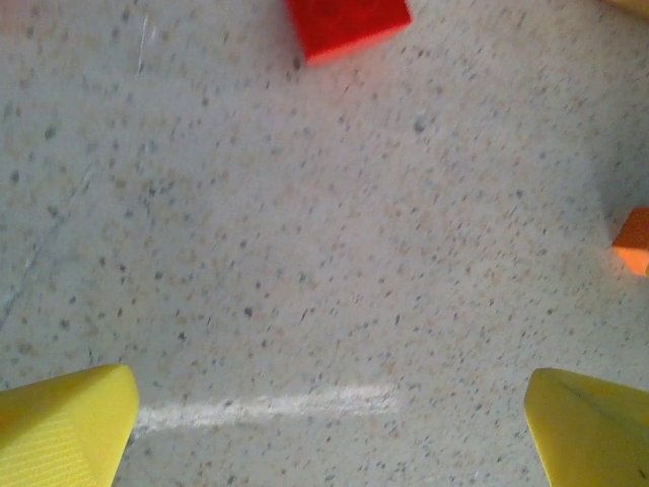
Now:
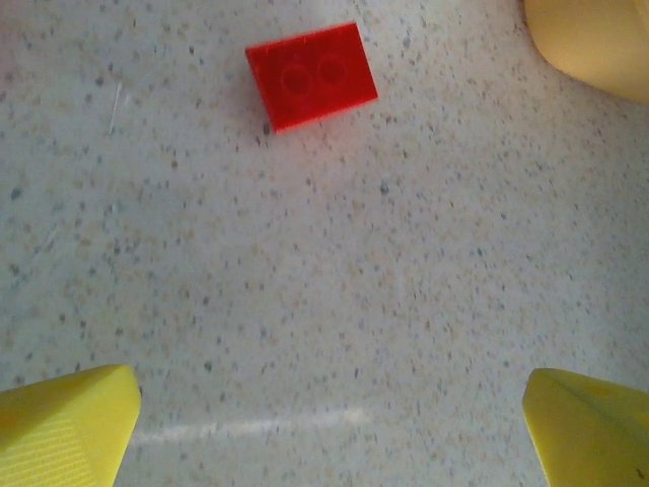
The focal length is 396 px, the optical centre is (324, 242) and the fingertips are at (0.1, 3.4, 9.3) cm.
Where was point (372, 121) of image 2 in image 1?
[404, 55]
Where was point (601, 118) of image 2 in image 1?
[644, 49]
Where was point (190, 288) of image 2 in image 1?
[227, 231]
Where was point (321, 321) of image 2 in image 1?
[361, 265]
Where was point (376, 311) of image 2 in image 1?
[415, 256]
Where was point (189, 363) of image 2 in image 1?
[229, 308]
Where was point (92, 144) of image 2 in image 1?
[122, 81]
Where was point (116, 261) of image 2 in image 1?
[151, 203]
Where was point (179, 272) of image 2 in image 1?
[216, 214]
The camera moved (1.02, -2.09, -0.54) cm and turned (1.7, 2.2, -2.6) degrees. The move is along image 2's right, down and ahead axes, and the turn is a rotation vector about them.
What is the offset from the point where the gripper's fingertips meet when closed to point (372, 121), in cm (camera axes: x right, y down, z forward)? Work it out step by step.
In image 1: (404, 55)
Lens distortion: small
With the camera's turn undone = (404, 55) rotated by (-1.7, -2.2, 2.6) degrees = (395, 74)
Disparity in y = 74 - 121 = -47 px
Pixels from centre = 74 - 242 = -168 px
Depth = (focal length * move down - pixels from centre * move ahead) / disparity = (396 * (-2.09) - (-168) * (-0.54)) / (-47) = (-827.64 - 90.72) / (-47) = -918.36 / (-47) = 19.5 cm
Right of the camera = (x - centre x) * depth / focal length = (372 - 324) * 19.5 / 396 = 2.4 cm
Down from the camera = (y - centre y) * depth / focal length = (121 - 242) * 19.5 / 396 = -6.0 cm
Offset = (right, down, depth) - fingertips = (2.4, -6.0, 19.5) - (0.1, 3.4, 9.3) = (2.3, -9.4, 10.2) cm
If I closed now, would that point be between the fingertips? no
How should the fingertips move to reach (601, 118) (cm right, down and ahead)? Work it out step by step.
In image 1: (644, 49)
Lens distortion: small
With the camera's turn undone = (644, 49) rotated by (-1.7, -2.2, 2.6) degrees = (623, 82)
Disparity in y = 82 - 118 = -36 px
Pixels from centre = 82 - 242 = -160 px
Depth = (focal length * move down - pixels from centre * move ahead) / disparity = (396 * (-2.09) - (-160) * (-0.54)) / (-36) = (-827.64 - 86.4) / (-36) = -914.04 / (-36) = 25.4 cm
Right of the camera: about 18.1 cm
Down from the camera: about -8.1 cm
Offset = (right, down, depth) - fingertips = (18.1, -8.1, 25.4) - (0.1, 3.4, 9.3) = (18.0, -11.5, 16.1) cm
If I closed now, would that point be between the fingertips? no
